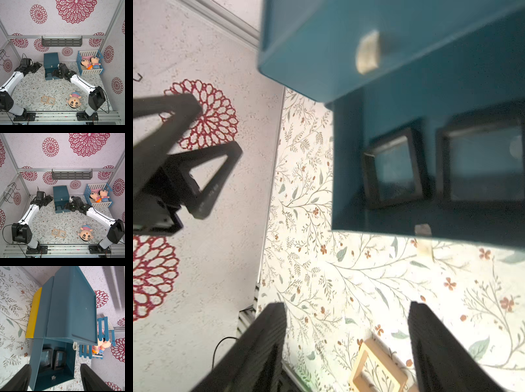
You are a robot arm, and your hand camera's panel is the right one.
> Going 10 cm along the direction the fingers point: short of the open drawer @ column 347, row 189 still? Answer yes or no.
Yes.
